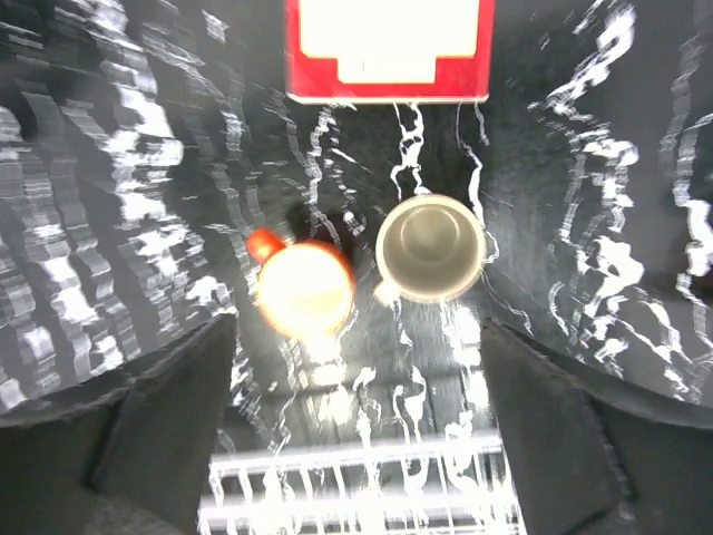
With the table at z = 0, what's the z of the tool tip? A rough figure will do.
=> 18 cm.
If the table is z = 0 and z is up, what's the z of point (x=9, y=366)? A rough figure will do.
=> 0 cm.
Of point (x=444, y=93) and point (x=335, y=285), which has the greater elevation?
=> Point (x=335, y=285).
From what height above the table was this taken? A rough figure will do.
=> 32 cm.
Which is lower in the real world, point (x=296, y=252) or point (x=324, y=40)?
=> Point (x=324, y=40).
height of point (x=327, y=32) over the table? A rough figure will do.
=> 2 cm.
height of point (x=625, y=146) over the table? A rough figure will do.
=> 0 cm.
